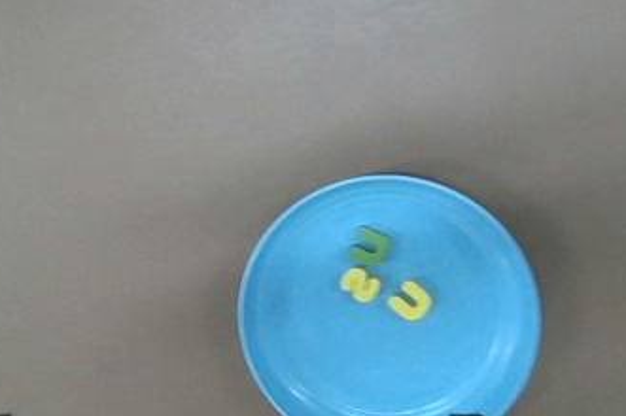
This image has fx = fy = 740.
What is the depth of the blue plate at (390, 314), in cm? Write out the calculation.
Actual size ≈ 19.7 cm
Edge pixels: (239, 317), (539, 317)
Size in the image = 539 - 239 = 300 px
Depth = focal length · actual size / size in the image = 740 · 19.7 / 300 = 48.6 cm
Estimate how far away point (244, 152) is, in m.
0.507
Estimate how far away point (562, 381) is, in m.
0.498
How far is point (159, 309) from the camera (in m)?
0.530
